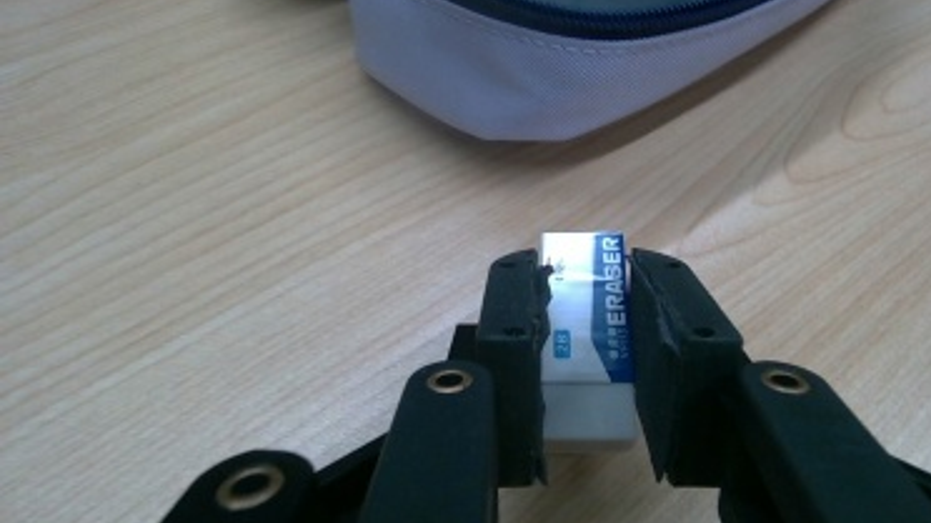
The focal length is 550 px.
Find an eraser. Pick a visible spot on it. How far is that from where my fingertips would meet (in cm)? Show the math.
Where the fingertips would meet: at (577, 301), depth ≈ 11.4 cm
Eraser: at (586, 359), depth ≈ 9.7 cm
Ahead = object depth - fingertip depth = 9.7 - 11.4 = -1.7 cm
Right of the fingertips ≈ 0.0 cm
Down from the fingertips ≈ 0.9 cm
Straight-line distance = √(ahead² + right² + down²) = √((-1.7)² + 0.0² + 0.9²) = 1.9 cm
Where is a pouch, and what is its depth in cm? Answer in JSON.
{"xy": [529, 51], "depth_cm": 12.1}
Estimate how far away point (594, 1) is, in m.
0.194
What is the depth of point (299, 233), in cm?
14.1
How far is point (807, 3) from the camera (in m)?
0.159
